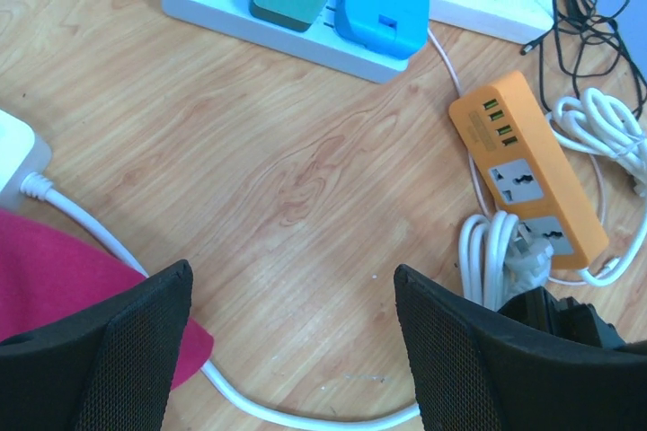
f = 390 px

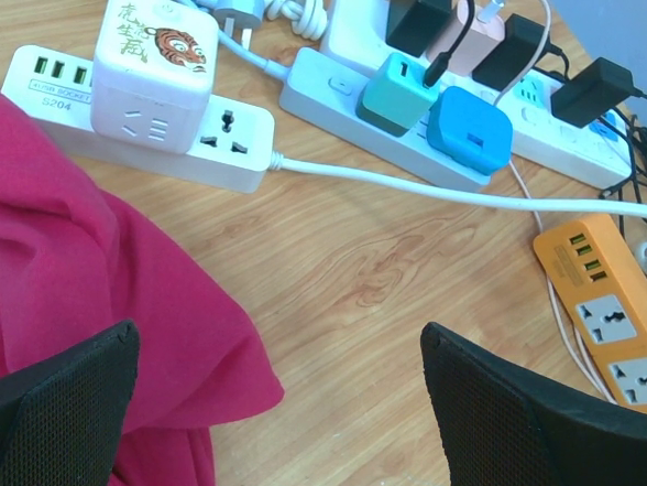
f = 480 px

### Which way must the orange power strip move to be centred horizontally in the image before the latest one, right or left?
left

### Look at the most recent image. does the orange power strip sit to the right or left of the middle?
right

